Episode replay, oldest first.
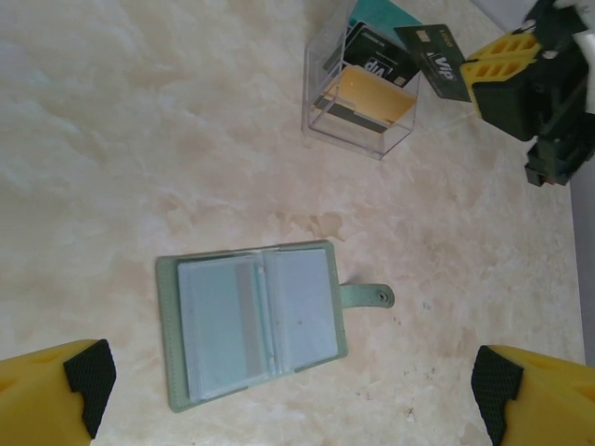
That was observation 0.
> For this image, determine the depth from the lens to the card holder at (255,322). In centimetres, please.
The card holder at (255,322) lies at roughly 28.3 cm from the camera.
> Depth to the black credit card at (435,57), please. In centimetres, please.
The picture puts the black credit card at (435,57) at a depth of 29.7 cm.
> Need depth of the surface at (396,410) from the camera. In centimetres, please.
The depth of the surface at (396,410) is 36.3 cm.
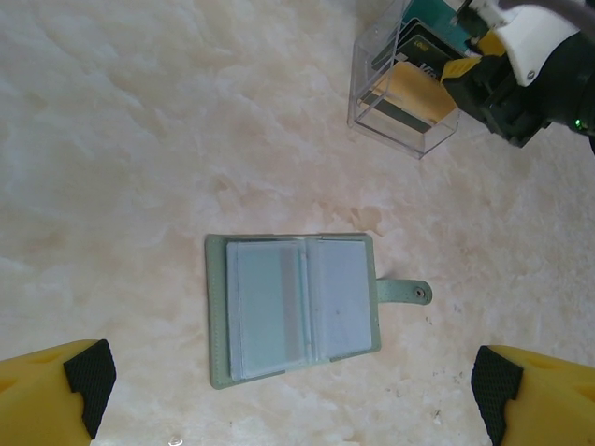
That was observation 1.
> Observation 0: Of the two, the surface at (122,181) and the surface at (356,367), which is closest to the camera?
Between the surface at (122,181) and the surface at (356,367), the lens is nearest to the surface at (122,181).
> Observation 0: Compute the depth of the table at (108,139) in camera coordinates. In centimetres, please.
The camera is separated from the table at (108,139) by 24.9 cm.
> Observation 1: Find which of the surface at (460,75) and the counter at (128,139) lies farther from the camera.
Of the pair the surface at (460,75) and the counter at (128,139), the one farther out is the surface at (460,75).
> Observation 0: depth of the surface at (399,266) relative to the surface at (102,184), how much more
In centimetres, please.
The depth of the surface at (399,266) minus the depth of the surface at (102,184) comes out to 15.5 cm.
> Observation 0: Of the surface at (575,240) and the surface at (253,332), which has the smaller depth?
Of the two, the surface at (575,240) and the surface at (253,332), the one nearest the camera is the surface at (253,332).
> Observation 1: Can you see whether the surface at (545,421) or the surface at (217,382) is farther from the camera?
Of the surface at (545,421) and the surface at (217,382), the more distant from the viewpoint is the surface at (217,382).
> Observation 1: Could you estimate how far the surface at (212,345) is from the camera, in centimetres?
Measured from the camera, the surface at (212,345) is 24.9 cm away.
